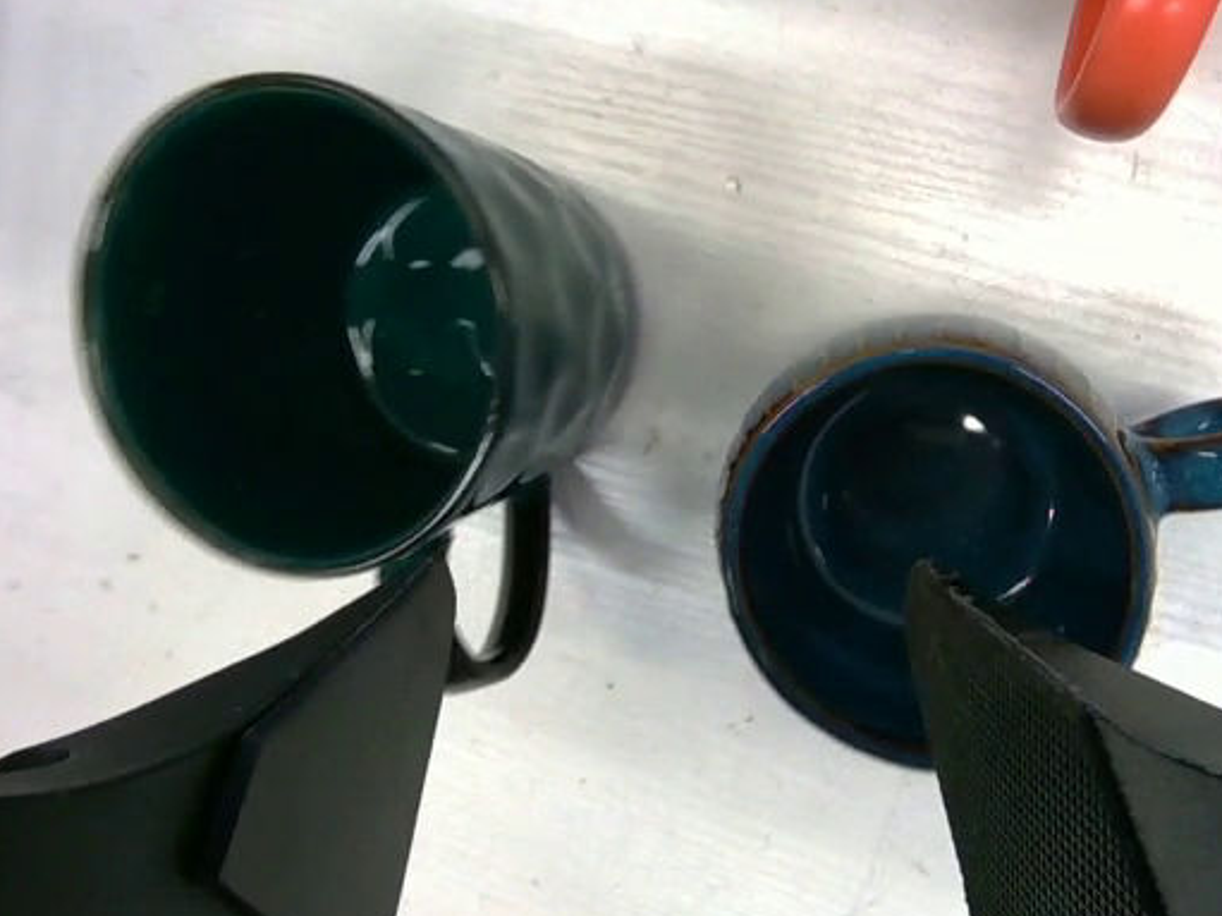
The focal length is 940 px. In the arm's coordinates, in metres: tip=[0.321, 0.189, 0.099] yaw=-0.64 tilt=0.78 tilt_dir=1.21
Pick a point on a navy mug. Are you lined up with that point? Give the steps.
Navy mug: at (952, 508)
Going straight down, the gripper lands at: (713, 525)
Gap right in the image ≈ 0.044 m
Gap up in the image ≈ -0.006 m
Image right, in the arm's axes = (cos(yaw), sin(yaw)) = (cos(-0.64), sin(-0.64)) = (0.802, -0.597)
Image up, in the arm's axes = (-sin(yaw), cos(yaw)) = (0.597, 0.802)
Move = gap right * image right + gap up * image up = 0.044 * (0.802, -0.597) + (-0.006) * (0.597, 0.802) = (0.032, -0.031) m
Target = tip + move = (0.321, 0.189) + (0.032, -0.031) = (0.353, 0.158) m
Distance to move = sqrt(0.032^2 + (-0.031)^2) = 0.045 m
Lined up (within 0.02 m)? 0.045 >= 0.02, so no
